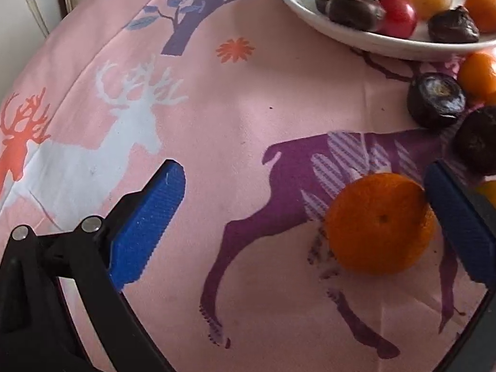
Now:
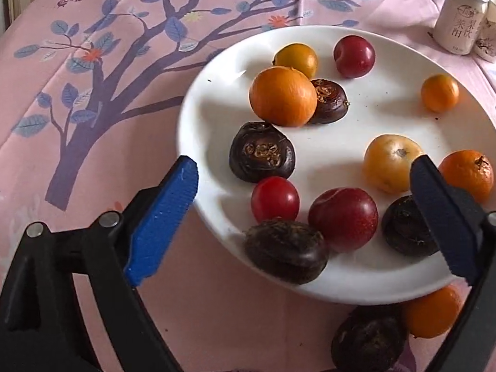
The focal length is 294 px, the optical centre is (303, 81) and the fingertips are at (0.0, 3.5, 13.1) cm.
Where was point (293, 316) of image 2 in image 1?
[371, 88]
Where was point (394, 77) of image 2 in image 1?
out of view
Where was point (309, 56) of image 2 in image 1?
out of view
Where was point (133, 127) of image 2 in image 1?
[235, 5]
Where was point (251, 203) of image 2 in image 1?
[331, 8]
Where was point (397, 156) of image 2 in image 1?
out of view
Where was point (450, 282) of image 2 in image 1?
[484, 44]
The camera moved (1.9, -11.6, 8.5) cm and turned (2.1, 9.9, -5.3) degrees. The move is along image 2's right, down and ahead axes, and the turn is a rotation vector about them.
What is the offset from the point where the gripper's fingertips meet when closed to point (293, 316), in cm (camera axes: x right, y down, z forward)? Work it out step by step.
Match in image 1: (371, 88)
Lens distortion: too large to triangulate
Depth by eye ≈ 12.7 cm
Right of the camera ≈ -0.5 cm
Down from the camera ≈ 13.3 cm
From the fingertips = (right, down, depth) − fingertips = (-0.5, 13.3, 12.7) − (0.0, 3.5, 13.1) = (-0.5, 9.8, -0.4) cm
Would closing now pinch that exact spot? no
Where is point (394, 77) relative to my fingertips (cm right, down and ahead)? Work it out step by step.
Match in image 1: out of view, so can't triangulate
Depth by eye ≈ 29.1 cm
Right of the camera ≈ 9.3 cm
Down from the camera ≈ -0.5 cm
From the fingertips = (right, down, depth) − fingertips = (9.3, -0.5, 29.1) − (0.0, 3.5, 13.1) = (9.3, -4.0, 16.0) cm
Would closing now pinch that exact spot? no
